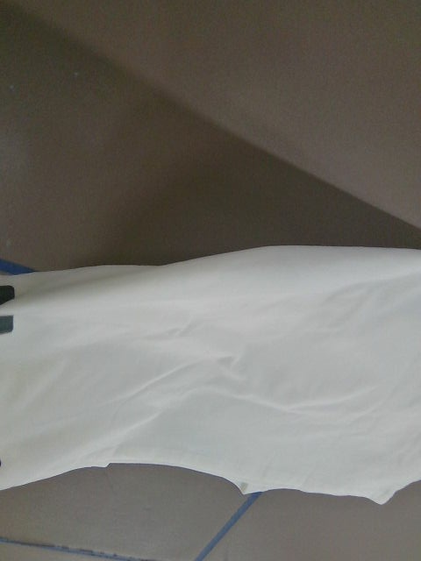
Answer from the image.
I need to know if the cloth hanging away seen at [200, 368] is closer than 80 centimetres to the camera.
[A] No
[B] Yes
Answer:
B
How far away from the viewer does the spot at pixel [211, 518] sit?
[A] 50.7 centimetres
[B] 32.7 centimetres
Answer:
A
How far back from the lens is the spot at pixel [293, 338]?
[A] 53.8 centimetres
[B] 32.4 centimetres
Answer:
B
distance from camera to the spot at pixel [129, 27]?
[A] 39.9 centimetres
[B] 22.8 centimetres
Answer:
B
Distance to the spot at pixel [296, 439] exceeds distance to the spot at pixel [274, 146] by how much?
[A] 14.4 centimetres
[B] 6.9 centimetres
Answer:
A
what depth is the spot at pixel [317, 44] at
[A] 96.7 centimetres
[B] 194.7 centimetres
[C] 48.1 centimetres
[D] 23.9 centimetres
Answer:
D
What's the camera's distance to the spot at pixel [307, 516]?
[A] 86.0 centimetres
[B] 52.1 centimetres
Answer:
B
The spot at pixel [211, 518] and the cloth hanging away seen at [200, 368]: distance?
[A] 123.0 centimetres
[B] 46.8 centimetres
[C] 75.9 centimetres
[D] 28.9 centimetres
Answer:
D
